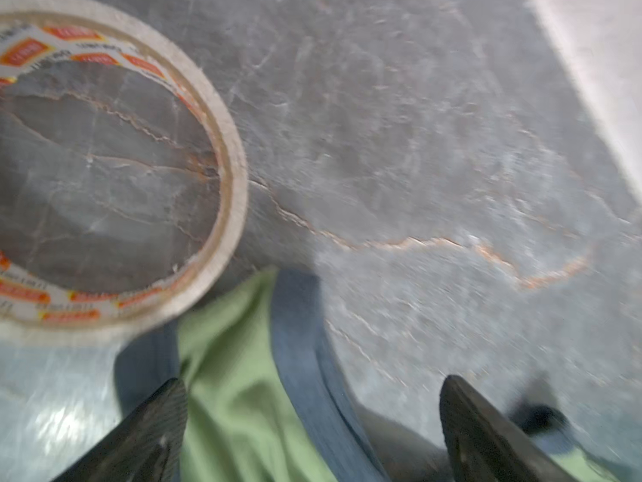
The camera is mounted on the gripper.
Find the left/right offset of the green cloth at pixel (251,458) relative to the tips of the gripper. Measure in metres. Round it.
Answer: 0.03 m to the left
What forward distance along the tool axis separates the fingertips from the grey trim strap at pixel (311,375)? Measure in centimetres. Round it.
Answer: approximately 3 cm
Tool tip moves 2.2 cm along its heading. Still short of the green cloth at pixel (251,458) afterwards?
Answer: nope
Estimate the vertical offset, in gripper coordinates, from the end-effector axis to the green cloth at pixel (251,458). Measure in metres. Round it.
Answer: 0.05 m down
